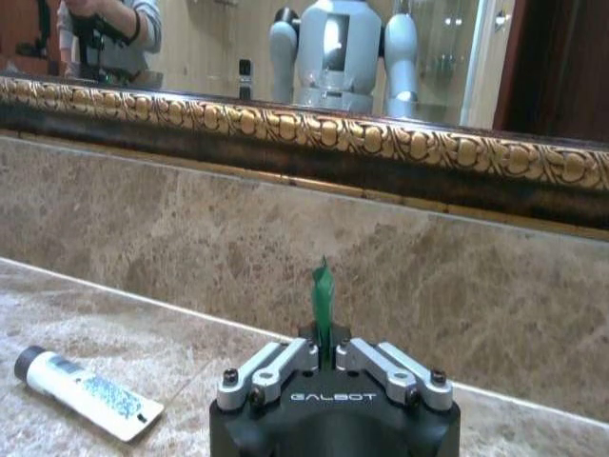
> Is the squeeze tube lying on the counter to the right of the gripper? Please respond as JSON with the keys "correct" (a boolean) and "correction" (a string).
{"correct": false, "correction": "The squeeze tube is lying to the left of the gripper."}
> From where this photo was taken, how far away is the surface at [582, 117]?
98.5 centimetres
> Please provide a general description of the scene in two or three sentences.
A robotic gripper holds a thin green item above a marble-patterned surface, on which a white tube is lying. Behind it is a wall of brownish stone and a mirror with an ornate frame. The mirror reflects a robot with a light grey body and part of a person.
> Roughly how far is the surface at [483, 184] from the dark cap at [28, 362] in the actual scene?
37.9 centimetres
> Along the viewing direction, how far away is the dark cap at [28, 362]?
23.3 centimetres
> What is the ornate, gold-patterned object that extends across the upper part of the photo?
A mirror frame.
